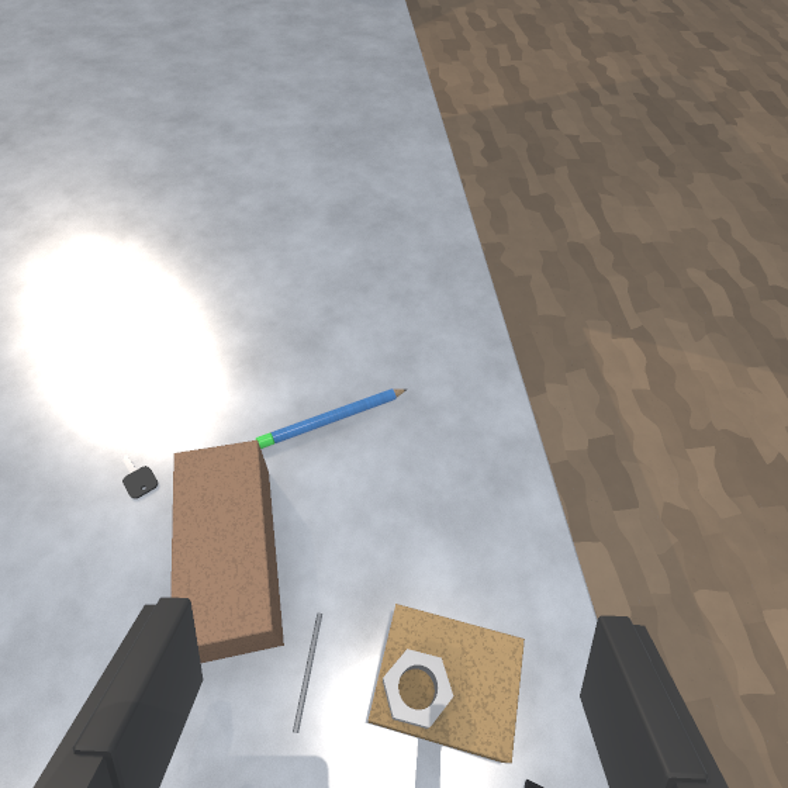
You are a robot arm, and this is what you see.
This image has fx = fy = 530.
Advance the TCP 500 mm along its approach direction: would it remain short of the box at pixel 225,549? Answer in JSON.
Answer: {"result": false}
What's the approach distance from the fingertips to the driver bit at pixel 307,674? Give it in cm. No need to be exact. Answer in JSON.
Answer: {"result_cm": 17}
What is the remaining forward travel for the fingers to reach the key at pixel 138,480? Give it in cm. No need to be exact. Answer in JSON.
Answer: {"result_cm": 29}
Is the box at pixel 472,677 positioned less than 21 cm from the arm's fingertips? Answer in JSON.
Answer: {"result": false}
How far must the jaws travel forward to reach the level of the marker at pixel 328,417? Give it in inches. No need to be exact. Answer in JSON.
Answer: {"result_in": 13}
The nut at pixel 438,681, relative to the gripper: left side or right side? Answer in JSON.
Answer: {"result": "right"}
